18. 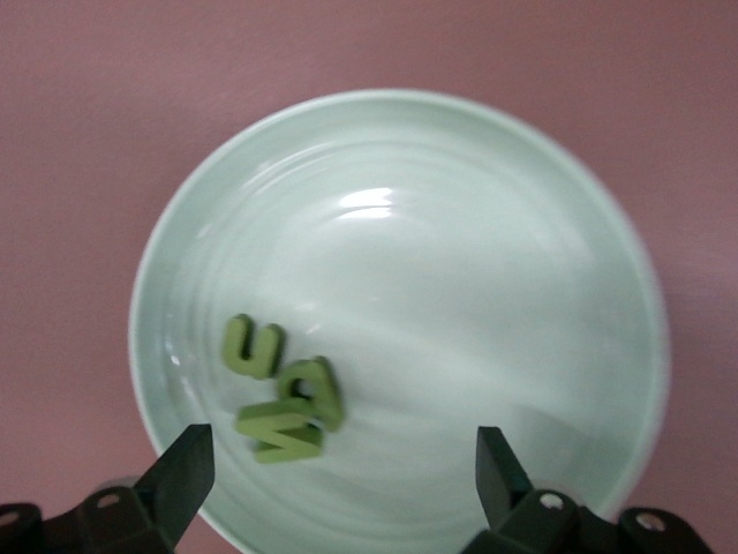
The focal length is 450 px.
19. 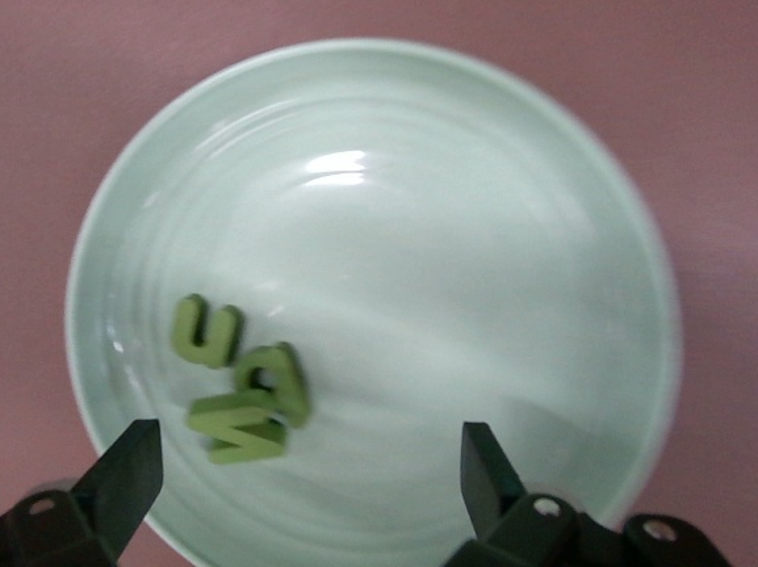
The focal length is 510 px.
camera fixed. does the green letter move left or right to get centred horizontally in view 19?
Right
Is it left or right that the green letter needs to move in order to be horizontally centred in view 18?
Right
